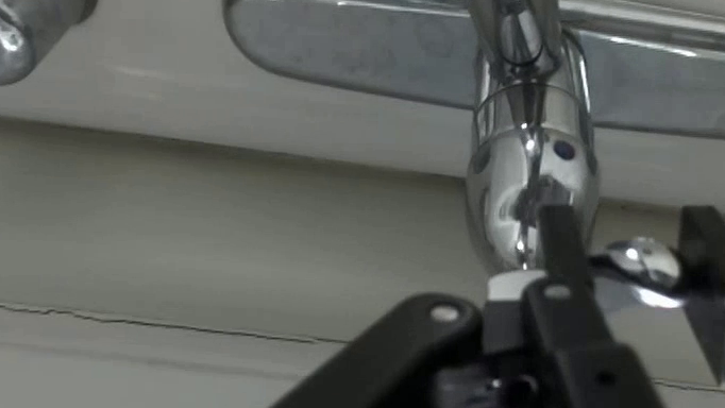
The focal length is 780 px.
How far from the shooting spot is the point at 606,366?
9.7 centimetres

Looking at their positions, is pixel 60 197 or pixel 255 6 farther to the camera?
pixel 60 197

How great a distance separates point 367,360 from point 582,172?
0.520ft

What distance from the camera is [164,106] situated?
1.252 ft

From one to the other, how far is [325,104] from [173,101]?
2.79 inches

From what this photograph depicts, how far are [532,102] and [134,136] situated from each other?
0.222 meters

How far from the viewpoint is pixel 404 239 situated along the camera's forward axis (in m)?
0.377

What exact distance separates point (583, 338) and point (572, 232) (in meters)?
0.043

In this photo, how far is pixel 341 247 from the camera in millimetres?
376

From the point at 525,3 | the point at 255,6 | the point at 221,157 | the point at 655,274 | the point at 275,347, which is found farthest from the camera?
the point at 221,157

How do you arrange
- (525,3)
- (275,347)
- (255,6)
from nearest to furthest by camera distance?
(525,3) < (255,6) < (275,347)

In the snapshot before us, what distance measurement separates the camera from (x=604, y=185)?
1.214 feet

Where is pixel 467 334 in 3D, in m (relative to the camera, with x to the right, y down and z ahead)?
(0.016, 0.020, 0.120)

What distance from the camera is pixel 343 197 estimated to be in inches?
15.34

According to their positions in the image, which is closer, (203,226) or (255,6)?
(255,6)

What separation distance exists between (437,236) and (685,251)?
217 mm

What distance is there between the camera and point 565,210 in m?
0.158

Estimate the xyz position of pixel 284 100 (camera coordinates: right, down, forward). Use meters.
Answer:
(-0.035, -0.048, 0.368)

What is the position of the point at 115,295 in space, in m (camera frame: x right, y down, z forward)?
(-0.108, 0.040, 0.372)

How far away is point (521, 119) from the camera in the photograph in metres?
0.262

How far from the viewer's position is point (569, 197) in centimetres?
24.0

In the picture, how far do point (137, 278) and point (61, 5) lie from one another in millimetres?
123
